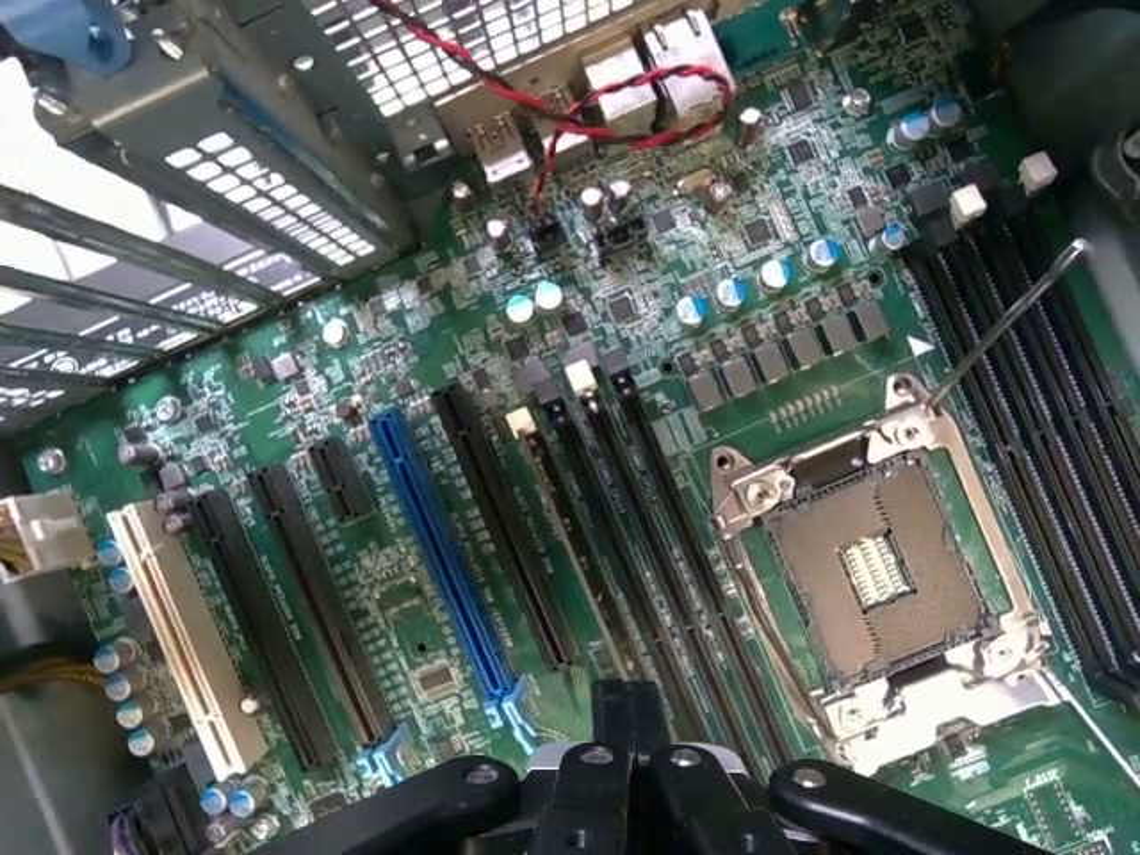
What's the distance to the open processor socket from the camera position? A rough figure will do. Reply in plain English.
About 21 cm.
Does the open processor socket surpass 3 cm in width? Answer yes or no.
Yes
